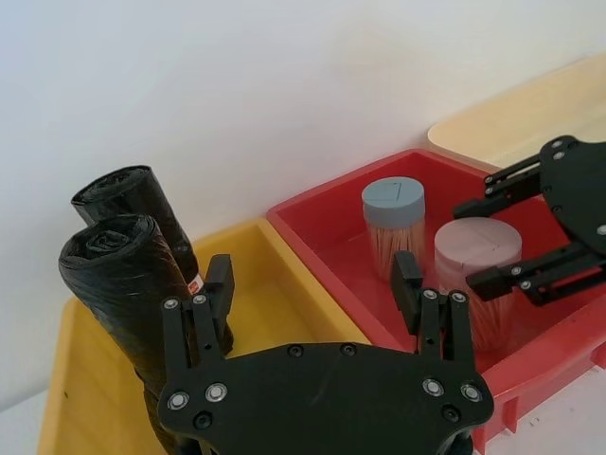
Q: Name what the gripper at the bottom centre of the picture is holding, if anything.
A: Nothing
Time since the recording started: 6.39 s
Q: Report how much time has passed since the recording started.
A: 6.39 s have passed since the recording started.
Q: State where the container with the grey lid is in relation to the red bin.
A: The container with the grey lid is in the red bin.
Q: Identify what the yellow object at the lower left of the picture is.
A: It is a yellow open bin.
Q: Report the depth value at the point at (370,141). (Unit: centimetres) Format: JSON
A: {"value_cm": 39.5}
